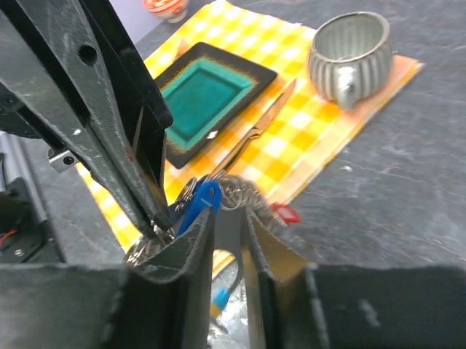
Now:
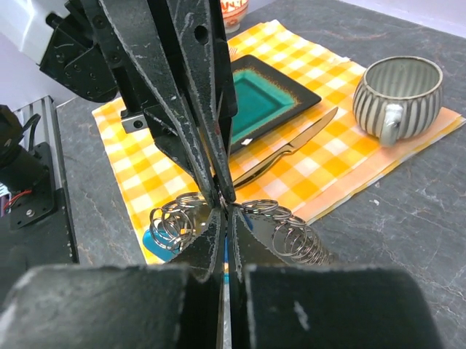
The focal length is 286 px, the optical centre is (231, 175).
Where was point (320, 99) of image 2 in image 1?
[276, 74]
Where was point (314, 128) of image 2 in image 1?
[276, 105]
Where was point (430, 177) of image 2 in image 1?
[396, 131]
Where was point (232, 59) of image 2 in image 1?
[183, 51]
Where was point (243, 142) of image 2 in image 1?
[209, 136]
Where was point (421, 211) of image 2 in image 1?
[391, 168]
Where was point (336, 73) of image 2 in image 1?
[290, 41]
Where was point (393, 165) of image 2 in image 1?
[358, 127]
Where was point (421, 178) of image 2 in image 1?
[387, 134]
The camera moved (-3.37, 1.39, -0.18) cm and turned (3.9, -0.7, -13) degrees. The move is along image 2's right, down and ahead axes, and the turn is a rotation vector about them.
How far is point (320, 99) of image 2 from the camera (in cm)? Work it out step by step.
In image 1: (276, 74)
Lens distortion: small
Corrected for the turn = (276, 74) rotated by (-3.9, 0.7, 13) degrees = (298, 108)
Shift in x = 298 - 320 = -22 px
Pixels from centre = 298 - 231 = 67 px
Depth = (focal length * move right - pixels from centre * move ahead) / shift = (286 * (-3.37) - 67 * (-0.18)) / (-22) = (-963.82 - (-12.06)) / (-22) = -951.76 / (-22) = 43.3 cm
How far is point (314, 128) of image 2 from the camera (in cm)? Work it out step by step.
In image 1: (276, 105)
Lens distortion: small
Corrected for the turn = (276, 105) rotated by (-3.9, 0.7, 13) degrees = (291, 137)
Shift in x = 291 - 314 = -23 px
Pixels from centre = 291 - 231 = 60 px
Depth = (focal length * move right - pixels from centre * move ahead) / shift = (286 * (-3.37) - 60 * (-0.18)) / (-23) = (-963.82 - (-10.8)) / (-23) = -953.02 / (-23) = 41.4 cm
